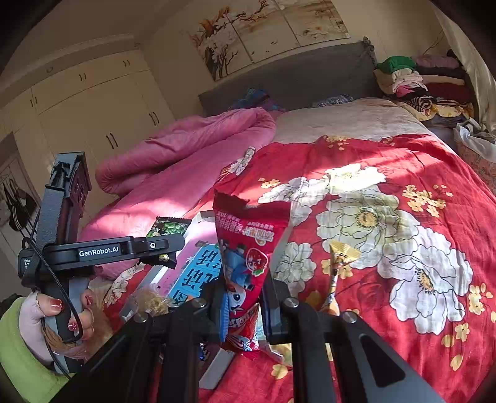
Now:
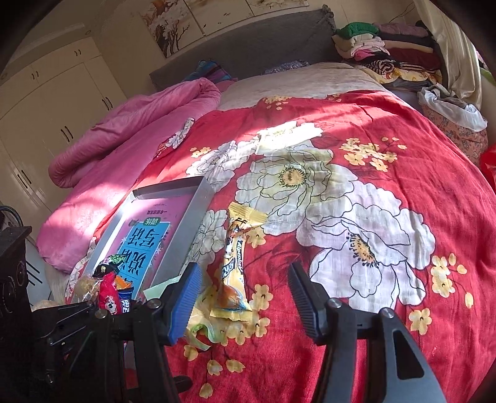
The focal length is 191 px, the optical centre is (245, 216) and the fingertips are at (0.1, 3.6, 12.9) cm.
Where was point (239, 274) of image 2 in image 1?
[335, 301]
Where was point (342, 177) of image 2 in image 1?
[409, 222]
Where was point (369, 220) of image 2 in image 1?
[430, 258]
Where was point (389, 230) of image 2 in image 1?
[443, 265]
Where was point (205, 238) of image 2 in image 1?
[292, 268]
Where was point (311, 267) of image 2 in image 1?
[391, 294]
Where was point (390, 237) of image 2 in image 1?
[443, 271]
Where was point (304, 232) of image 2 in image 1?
[383, 266]
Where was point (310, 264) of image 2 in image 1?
[390, 292]
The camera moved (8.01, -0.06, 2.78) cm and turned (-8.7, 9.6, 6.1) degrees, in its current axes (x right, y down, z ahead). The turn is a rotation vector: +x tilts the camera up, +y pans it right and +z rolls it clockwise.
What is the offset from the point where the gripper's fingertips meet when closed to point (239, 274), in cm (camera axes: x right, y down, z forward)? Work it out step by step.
In image 1: (335, 301)
Lens distortion: too large to triangulate
Estimated depth ≈ 16.3 cm
Right of the camera ≈ -0.6 cm
Down from the camera ≈ 5.1 cm
Offset = (right, down, depth) − fingertips = (-0.6, 5.1, 16.3) − (0.1, 3.6, 12.9) = (-0.7, 1.5, 3.4) cm
Is that point where the fingertips would close? no
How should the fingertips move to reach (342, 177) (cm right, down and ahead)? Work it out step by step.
In image 1: (409, 222)
Lens distortion: too large to triangulate
Estimated depth ≈ 20.5 cm
Right of the camera ≈ 11.7 cm
Down from the camera ≈ -4.8 cm
Offset = (right, down, depth) − fingertips = (11.7, -4.8, 20.5) − (0.1, 3.6, 12.9) = (11.6, -8.4, 7.6) cm
Is that point where the fingertips would close? no
